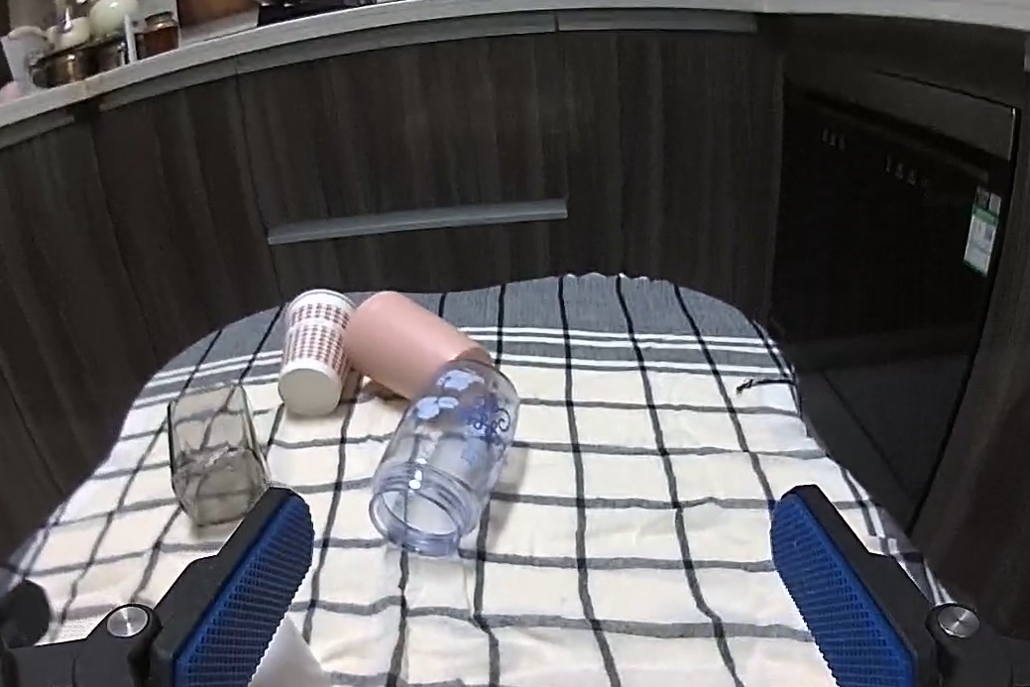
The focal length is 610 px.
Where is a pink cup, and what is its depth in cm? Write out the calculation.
Pixel: (397, 343)
Edge pixels: (388, 388), (434, 314)
Span in the image = sqrt((434 - 388)**2 + (388 - 314)**2) = 87 px
Actual span ~ 6.8 cm
Depth = focal length * actual span / span in the image = 610 * 6.8 / 87 = 47.7 cm
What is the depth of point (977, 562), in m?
0.522
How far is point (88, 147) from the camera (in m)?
0.984
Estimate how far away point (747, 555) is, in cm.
31.5
